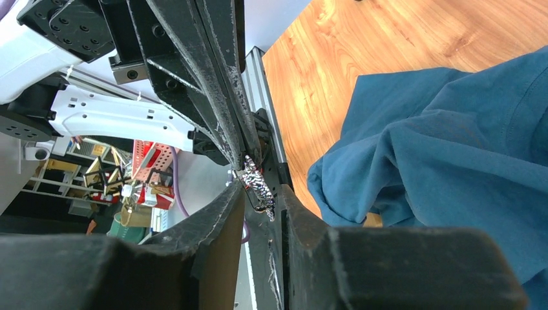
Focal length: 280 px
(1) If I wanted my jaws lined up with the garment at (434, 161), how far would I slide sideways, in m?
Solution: right 0.119 meters
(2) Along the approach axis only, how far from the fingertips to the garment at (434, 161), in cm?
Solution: 3.7 centimeters
